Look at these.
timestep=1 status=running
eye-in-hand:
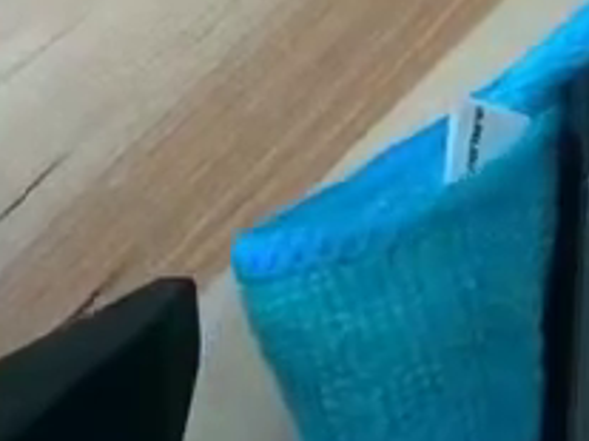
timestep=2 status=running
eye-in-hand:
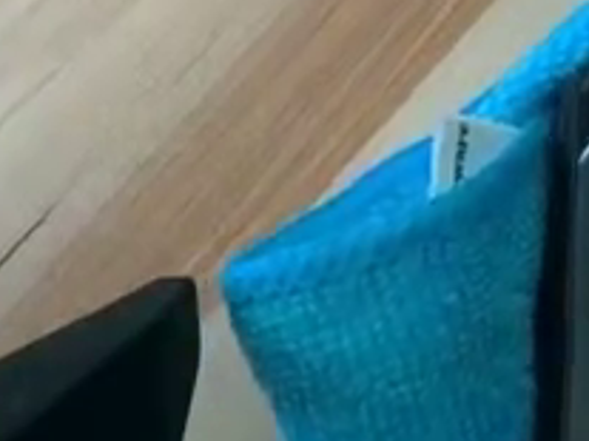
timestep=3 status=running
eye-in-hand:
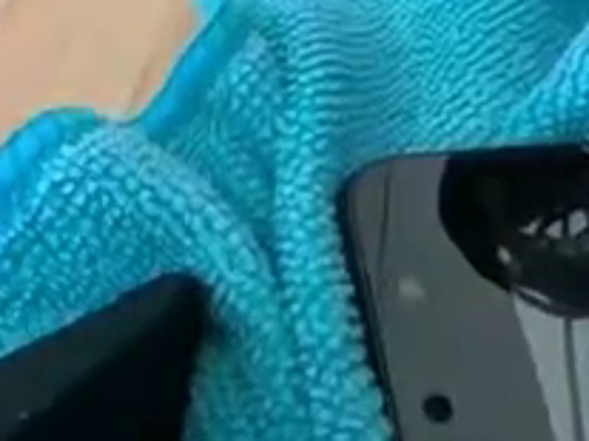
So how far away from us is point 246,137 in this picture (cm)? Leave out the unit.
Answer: 11
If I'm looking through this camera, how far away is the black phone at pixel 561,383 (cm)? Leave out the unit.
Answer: 10
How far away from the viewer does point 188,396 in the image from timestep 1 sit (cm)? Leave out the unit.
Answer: 11
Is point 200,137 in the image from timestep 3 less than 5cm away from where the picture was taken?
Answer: No.
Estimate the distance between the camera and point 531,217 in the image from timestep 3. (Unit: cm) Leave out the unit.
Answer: 11
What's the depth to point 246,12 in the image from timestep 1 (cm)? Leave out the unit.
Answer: 16
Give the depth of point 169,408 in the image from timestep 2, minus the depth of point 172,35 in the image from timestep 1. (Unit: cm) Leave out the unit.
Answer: -6
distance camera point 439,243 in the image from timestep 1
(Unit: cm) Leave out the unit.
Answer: 11
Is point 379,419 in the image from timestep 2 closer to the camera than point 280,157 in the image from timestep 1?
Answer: Yes.
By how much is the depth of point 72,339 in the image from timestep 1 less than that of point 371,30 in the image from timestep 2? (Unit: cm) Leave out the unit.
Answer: 8
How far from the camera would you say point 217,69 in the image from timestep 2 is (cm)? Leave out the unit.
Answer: 17
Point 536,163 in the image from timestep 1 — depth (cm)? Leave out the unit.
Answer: 12
